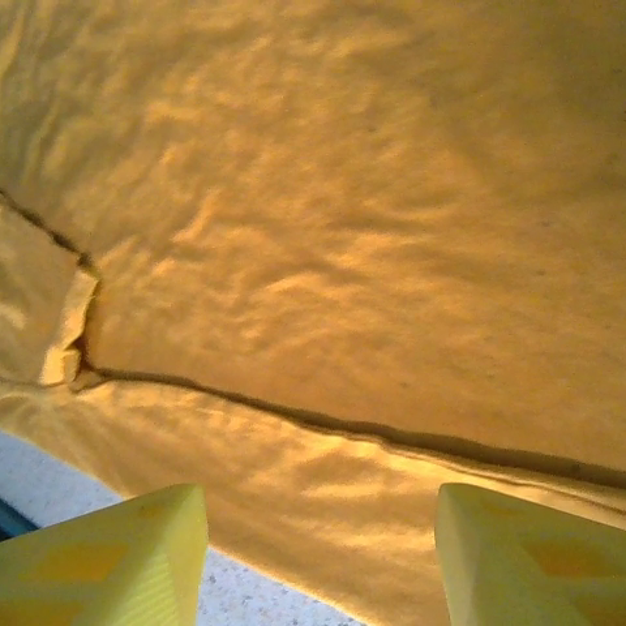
**Question:** hmm, the cloth at pixel (x=389, y=196)... left of my hand or right? Tell me briefly.
**Answer:** Pretty sure it's right.

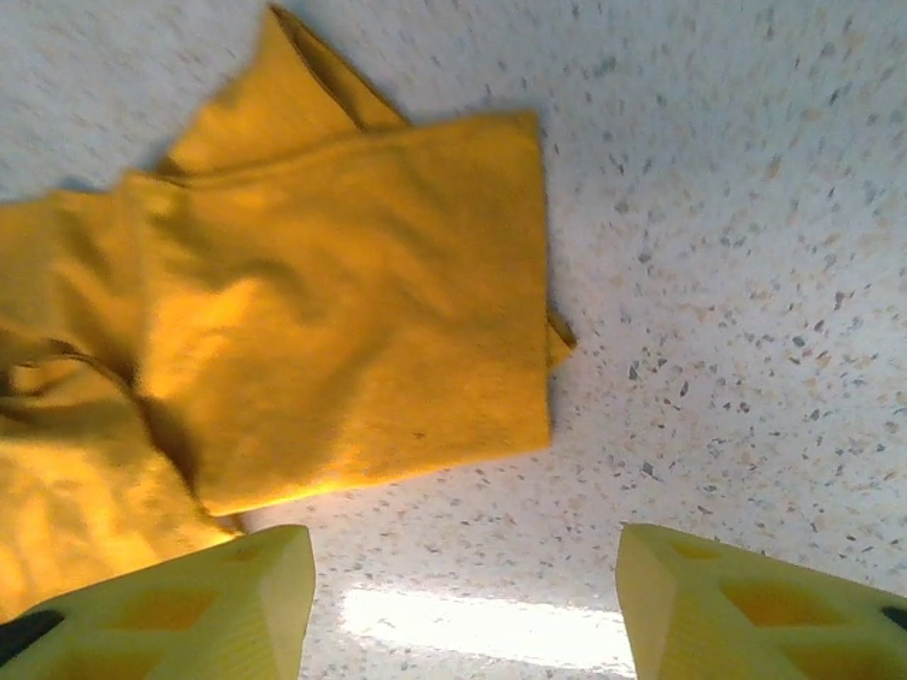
**Question:** hmm, the shirt at pixel (x=340, y=312)... left of my hand or right? Tell me briefly.
**Answer:** Pretty sure it's left.

